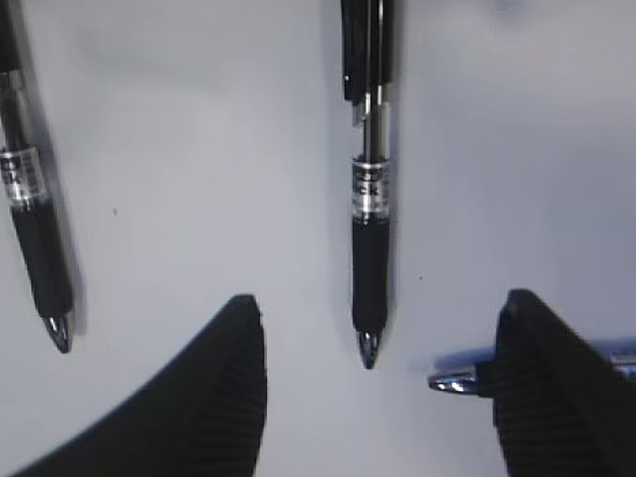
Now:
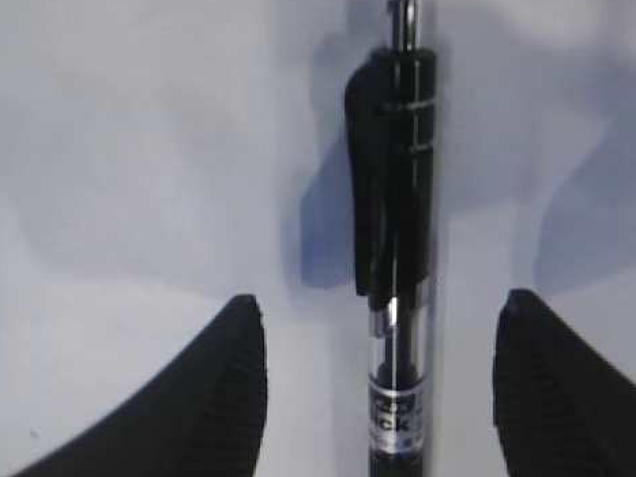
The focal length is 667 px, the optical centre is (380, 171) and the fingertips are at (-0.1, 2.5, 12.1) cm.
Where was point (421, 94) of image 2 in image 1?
out of view
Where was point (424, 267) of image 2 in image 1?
[389, 75]
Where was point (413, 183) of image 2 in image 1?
[380, 12]
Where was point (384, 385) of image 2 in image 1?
[361, 160]
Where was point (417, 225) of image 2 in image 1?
[384, 40]
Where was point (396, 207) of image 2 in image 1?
[369, 26]
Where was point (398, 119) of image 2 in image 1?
out of view
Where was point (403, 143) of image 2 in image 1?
out of view
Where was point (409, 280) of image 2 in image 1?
[378, 79]
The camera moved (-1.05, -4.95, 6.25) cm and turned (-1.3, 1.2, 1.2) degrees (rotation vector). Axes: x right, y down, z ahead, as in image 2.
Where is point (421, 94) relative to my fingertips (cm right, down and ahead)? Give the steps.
In image 1: out of view, so can't triangulate
Estimated depth ≈ 11.2 cm
Right of the camera = (x − centre x) × depth ÷ focal length = (421 − 380) × 11.2 ÷ 667 = 0.7 cm
Down from the camera = (y − centre y) × depth ÷ focal length = (94 − 171) × 11.2 ÷ 667 = -1.3 cm
From the fingertips = (right, down, depth) − fingertips = (0.7, -1.3, 11.2) − (-0.1, 2.5, 12.1) = (0.8, -3.8, -0.9) cm
Would closing now pinch that exact spot? no
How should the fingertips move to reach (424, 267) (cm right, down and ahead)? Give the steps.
In image 1: (389, 75)
Lens distortion: small
With the camera's turn undone = (389, 75) rotated by (1.3, -1.2, -1.2) degrees = (373, 59)
Parallax in y = 59 − 267 = -208 px
Pixels from centre = 59 − 171 = -112 px
Depth = (focal length × move down − pixels from centre × move ahead) ÷ parallax = (667 × (-4.95) − (-112) × 6.25) ÷ (-208) = (-3301.65 − (-700)) ÷ (-208) = -2601.65 ÷ (-208) = 12.5 cm
Right of the camera = (x − centre x) × depth ÷ focal length = (424 − 380) × 12.5 ÷ 667 = 0.8 cm
Down from the camera = (y − centre y) × depth ÷ focal length = (267 − 171) × 12.5 ÷ 667 = 1.8 cm
From the fingertips = (right, down, depth) − fingertips = (0.8, 1.8, 12.5) − (-0.1, 2.5, 12.1) = (0.9, -0.7, 0.4) cm
Would closing now pinch that exact spot? maybe
